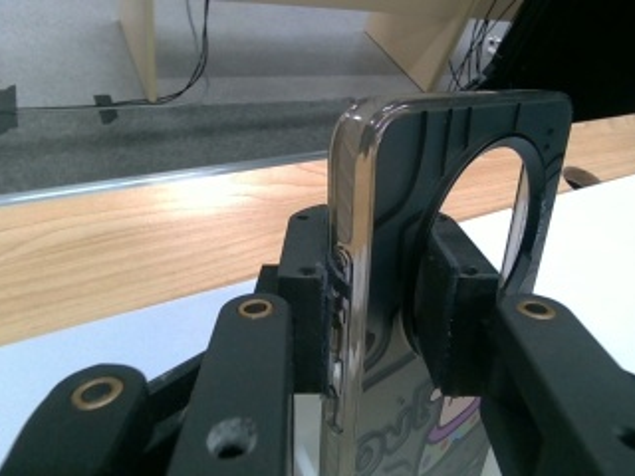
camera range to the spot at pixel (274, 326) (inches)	2.8
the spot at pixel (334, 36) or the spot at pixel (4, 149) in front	spot at pixel (4, 149)
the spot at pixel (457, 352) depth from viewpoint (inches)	3.2
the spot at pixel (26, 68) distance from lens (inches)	54.3
